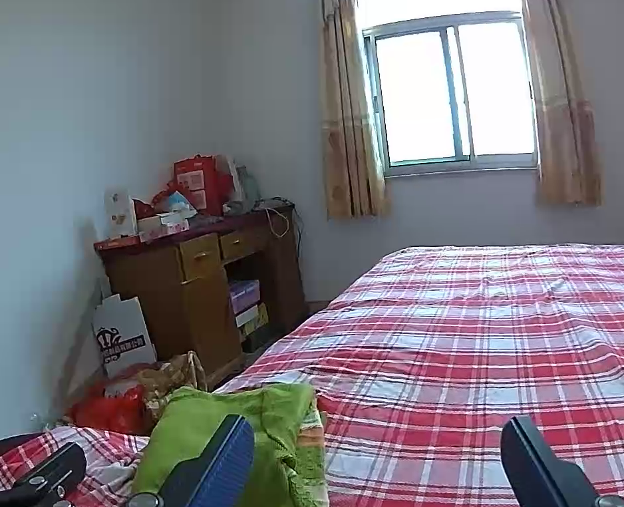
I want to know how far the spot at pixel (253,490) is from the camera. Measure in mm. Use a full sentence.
From the viewpoint of this photo, the spot at pixel (253,490) is 326mm away.

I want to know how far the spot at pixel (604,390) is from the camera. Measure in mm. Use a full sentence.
From the viewpoint of this photo, the spot at pixel (604,390) is 417mm away.

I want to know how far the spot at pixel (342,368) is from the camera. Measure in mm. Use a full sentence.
From the viewpoint of this photo, the spot at pixel (342,368) is 615mm away.

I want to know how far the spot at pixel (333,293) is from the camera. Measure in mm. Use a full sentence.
From the viewpoint of this photo, the spot at pixel (333,293) is 2633mm away.

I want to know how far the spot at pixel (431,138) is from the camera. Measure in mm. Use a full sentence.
From the viewpoint of this photo, the spot at pixel (431,138) is 2311mm away.

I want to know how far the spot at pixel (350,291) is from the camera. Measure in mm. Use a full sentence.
From the viewpoint of this photo, the spot at pixel (350,291) is 1105mm away.

